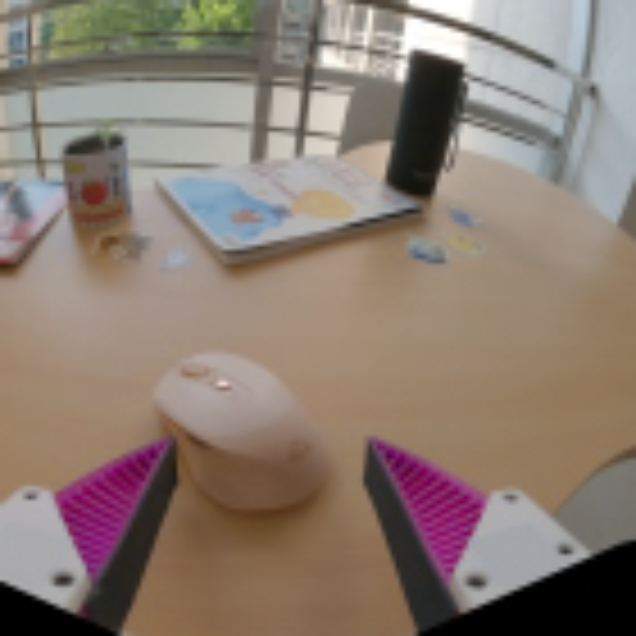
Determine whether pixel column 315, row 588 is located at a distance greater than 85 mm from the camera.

yes

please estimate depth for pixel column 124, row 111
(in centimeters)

149.4

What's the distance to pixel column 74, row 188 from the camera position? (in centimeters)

33.1

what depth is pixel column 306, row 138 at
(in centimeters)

158.7

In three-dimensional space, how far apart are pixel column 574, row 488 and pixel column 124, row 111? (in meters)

1.976

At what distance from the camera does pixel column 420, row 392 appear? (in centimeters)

27.6

